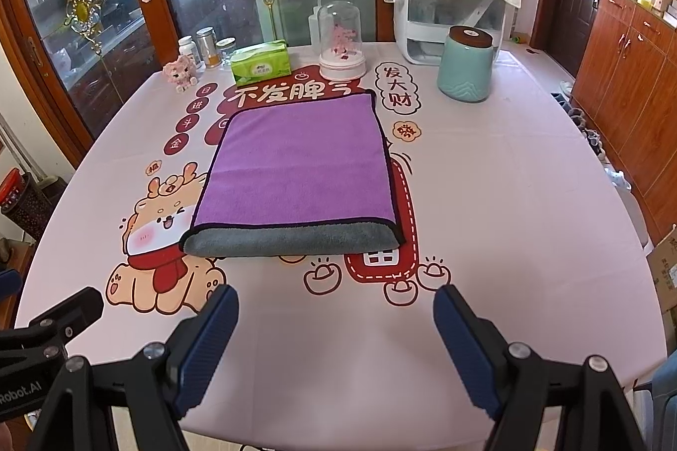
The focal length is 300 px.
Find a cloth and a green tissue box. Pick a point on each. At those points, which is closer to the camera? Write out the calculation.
Cloth: pixel (299, 175), depth: about 45.2 cm
Green tissue box: pixel (258, 62), depth: about 61.1 cm
Depths: 45.2 < 61.1
Closer to the camera: cloth
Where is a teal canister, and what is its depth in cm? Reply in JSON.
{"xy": [465, 69], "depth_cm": 49.7}
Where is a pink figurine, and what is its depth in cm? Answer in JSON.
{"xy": [181, 71], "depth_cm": 64.6}
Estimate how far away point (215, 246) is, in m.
0.368
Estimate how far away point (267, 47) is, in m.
0.629
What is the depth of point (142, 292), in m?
0.349
